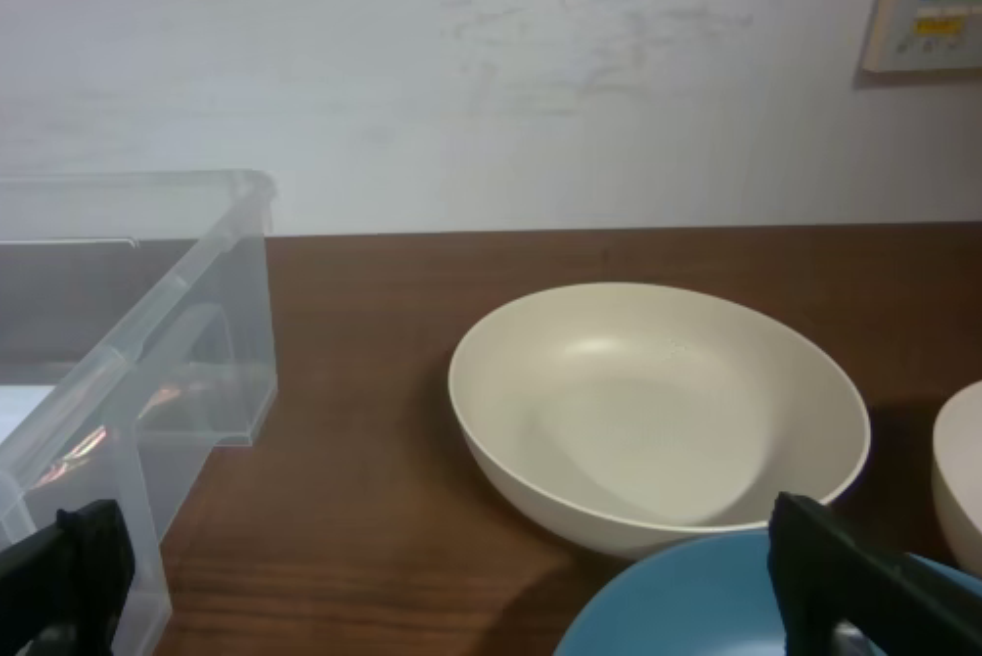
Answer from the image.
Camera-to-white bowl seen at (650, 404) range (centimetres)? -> 38.1
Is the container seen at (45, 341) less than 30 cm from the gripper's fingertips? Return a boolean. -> False
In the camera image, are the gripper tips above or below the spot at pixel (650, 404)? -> Below
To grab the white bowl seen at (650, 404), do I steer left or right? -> right
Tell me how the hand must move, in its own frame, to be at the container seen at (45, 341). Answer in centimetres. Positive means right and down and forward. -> [-26.2, 12.9, 29.9]
